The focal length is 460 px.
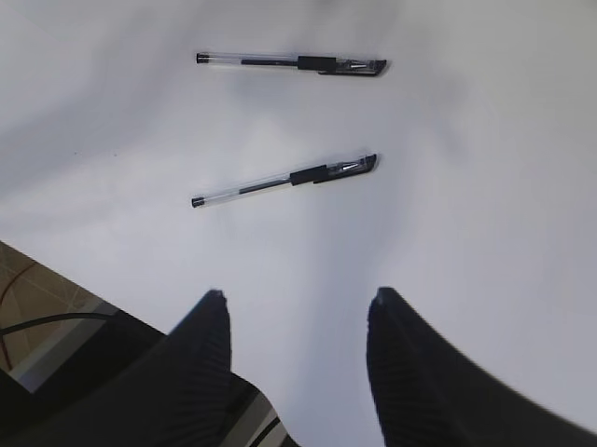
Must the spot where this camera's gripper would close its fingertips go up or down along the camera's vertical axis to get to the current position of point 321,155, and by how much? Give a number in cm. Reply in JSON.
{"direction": "up", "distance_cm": 6.6}

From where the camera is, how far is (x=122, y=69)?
38.7 centimetres

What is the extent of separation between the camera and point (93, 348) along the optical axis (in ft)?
1.87

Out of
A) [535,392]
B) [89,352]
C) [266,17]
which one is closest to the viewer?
[535,392]

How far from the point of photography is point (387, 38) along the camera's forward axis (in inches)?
13.97

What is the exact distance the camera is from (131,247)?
0.38m

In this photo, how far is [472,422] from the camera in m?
0.06

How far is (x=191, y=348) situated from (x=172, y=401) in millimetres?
16

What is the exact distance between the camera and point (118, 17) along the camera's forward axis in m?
0.39

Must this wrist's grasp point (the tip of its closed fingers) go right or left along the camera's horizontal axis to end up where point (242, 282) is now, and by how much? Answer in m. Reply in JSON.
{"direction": "left", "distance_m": 0.046}

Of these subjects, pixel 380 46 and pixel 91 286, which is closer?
pixel 380 46

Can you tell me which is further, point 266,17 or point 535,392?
point 266,17

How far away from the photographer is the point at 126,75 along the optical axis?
38.7cm

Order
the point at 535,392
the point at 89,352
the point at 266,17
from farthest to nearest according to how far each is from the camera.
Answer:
1. the point at 89,352
2. the point at 266,17
3. the point at 535,392

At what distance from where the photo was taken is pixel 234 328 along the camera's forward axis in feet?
1.21

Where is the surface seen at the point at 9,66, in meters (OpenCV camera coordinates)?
(-0.254, -0.122, 0.403)

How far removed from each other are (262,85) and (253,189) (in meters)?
0.08

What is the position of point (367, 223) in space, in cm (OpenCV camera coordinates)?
(5.2, 1.3, 35.5)

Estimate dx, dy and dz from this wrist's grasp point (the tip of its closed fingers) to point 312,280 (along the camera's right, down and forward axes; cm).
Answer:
(1.1, 3.4, 23.9)

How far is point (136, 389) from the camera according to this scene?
0.242 feet

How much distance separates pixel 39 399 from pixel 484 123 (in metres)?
0.59

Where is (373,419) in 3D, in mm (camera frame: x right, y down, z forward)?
(56, 163, 352)

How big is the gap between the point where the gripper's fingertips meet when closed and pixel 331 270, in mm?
240

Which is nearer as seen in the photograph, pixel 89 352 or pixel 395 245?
pixel 395 245

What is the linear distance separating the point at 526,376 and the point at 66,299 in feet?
3.86

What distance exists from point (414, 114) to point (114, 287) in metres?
0.28

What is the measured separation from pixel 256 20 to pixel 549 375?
0.35 metres
